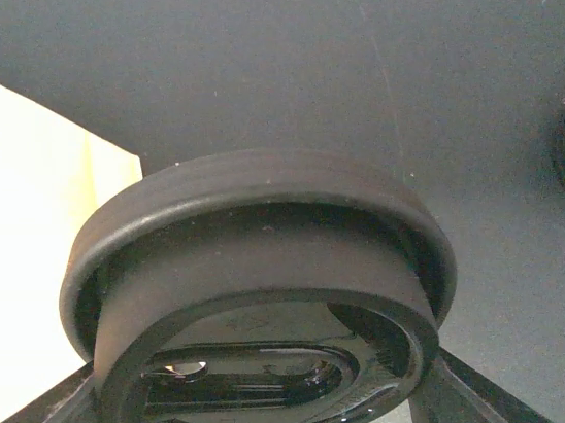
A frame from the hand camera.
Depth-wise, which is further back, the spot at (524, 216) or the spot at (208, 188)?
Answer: The spot at (524, 216)
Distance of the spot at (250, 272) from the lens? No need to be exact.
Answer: 6 cm
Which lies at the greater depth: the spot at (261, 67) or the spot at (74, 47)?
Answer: The spot at (74, 47)
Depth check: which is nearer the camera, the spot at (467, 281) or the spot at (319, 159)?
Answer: The spot at (319, 159)
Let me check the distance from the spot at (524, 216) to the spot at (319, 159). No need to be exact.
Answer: 23 cm
